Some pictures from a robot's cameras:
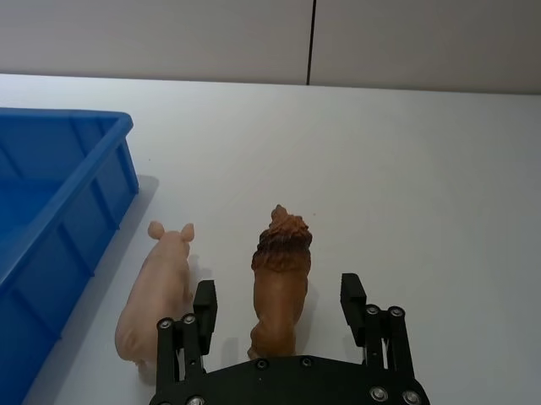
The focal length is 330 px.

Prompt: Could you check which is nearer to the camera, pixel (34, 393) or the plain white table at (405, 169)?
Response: In the comparison between pixel (34, 393) and the plain white table at (405, 169), the closer to the camera is pixel (34, 393).

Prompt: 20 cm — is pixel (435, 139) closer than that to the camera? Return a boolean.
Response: false

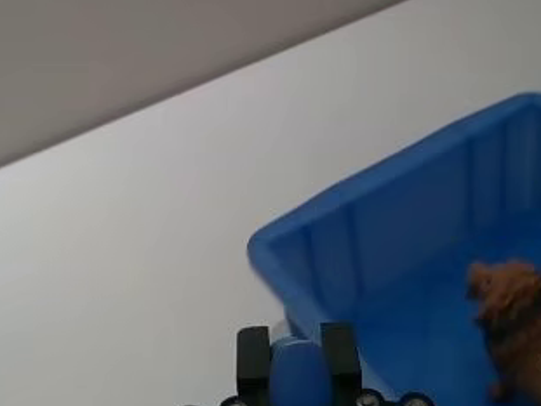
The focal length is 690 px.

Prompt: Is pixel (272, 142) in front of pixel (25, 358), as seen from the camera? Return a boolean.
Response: false

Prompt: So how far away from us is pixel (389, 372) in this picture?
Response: The depth of pixel (389, 372) is 32 cm.

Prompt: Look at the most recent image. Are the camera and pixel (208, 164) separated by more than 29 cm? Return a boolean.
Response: true

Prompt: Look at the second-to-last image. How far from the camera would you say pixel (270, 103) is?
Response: The distance between the lens and pixel (270, 103) is 46 cm.

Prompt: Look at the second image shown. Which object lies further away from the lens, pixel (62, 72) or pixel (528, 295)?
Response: Of the two, pixel (62, 72) and pixel (528, 295), the farther is pixel (62, 72).

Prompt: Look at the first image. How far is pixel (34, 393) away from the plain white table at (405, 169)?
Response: In the real scene, pixel (34, 393) and the plain white table at (405, 169) are separated by 35 cm, point to point.

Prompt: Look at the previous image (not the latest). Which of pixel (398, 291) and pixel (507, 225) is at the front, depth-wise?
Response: Of pixel (398, 291) and pixel (507, 225), the lower depth value goes to pixel (398, 291).

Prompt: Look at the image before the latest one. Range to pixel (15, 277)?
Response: The estimated depth of pixel (15, 277) from the camera is 16 cm.

